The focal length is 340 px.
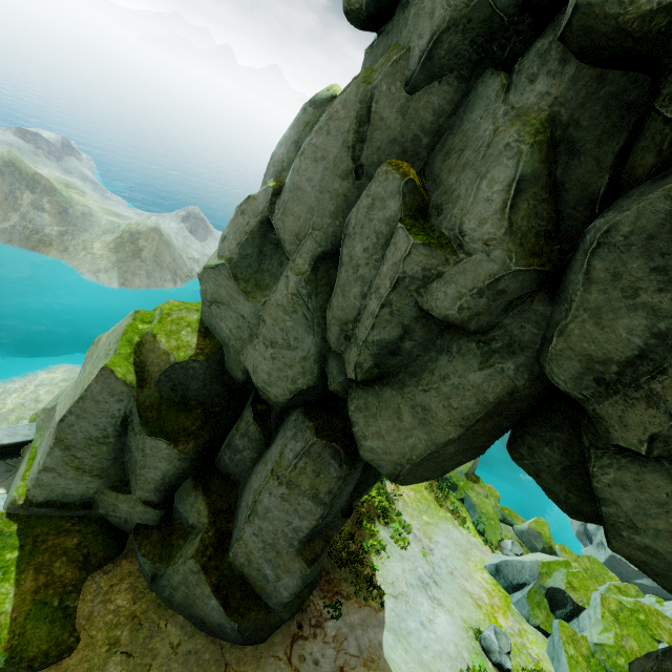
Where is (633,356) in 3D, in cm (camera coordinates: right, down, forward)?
(297, 20, 335)

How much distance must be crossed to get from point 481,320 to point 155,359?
8351 mm

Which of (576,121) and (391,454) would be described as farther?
(391,454)

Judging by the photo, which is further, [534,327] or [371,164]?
[371,164]

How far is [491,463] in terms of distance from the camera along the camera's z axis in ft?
147

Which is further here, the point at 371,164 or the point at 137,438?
the point at 137,438

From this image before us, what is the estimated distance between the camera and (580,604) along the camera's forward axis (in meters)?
14.4

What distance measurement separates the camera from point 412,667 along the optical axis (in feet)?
31.9

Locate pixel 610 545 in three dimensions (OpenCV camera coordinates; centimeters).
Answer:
(334, 255, 409)

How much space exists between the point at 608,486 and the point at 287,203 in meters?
6.40

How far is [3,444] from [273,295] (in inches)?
422

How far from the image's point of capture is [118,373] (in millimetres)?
8578

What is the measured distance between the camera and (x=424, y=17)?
181 inches

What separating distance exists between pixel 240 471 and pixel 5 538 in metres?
6.26

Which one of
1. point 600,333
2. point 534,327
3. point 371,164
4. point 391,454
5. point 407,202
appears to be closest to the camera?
point 600,333

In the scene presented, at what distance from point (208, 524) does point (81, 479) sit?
3884 mm

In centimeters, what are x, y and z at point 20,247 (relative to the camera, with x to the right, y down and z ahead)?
(-3246, -913, 3456)

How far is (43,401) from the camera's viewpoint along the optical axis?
2262cm

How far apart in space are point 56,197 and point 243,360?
43.5 meters

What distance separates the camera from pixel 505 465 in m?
45.3

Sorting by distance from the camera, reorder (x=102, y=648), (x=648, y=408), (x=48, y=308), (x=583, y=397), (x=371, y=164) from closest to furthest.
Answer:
(x=648, y=408) → (x=583, y=397) → (x=371, y=164) → (x=102, y=648) → (x=48, y=308)

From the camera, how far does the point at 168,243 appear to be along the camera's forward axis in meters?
40.0

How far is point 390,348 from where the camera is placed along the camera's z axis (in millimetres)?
5438
